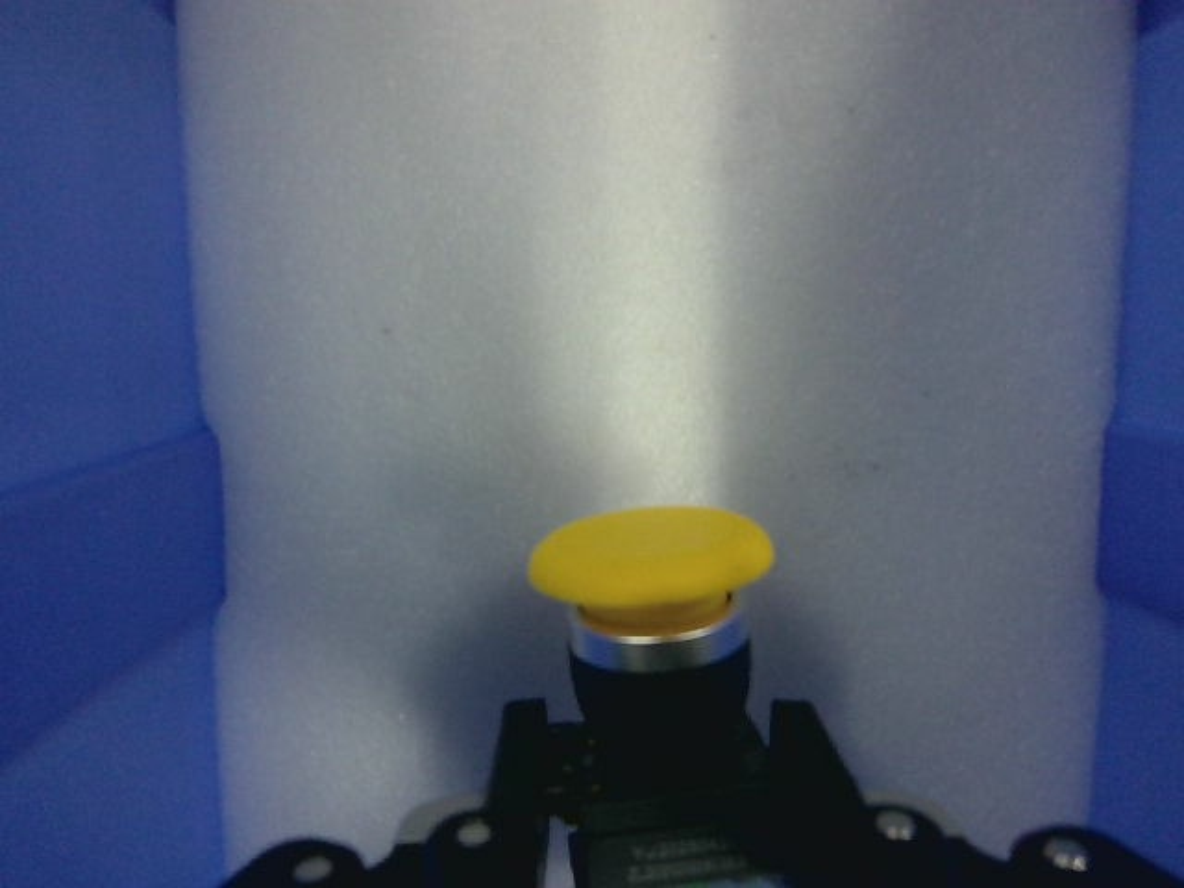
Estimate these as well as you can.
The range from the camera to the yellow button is 5.8 inches.
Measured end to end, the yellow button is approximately 1.7 inches.
